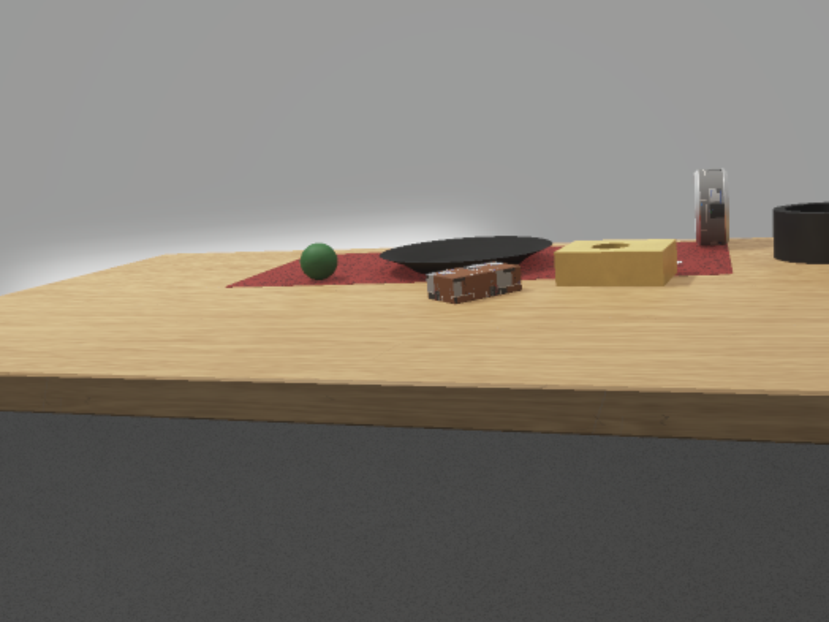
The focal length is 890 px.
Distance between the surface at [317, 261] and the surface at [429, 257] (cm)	14.2
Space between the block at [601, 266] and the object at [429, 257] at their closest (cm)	4.6
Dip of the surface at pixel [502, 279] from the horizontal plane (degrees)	89
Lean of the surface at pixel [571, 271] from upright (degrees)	0
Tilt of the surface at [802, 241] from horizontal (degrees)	90
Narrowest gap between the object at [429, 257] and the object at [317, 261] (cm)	4.4
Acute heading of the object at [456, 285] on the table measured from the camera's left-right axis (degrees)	32
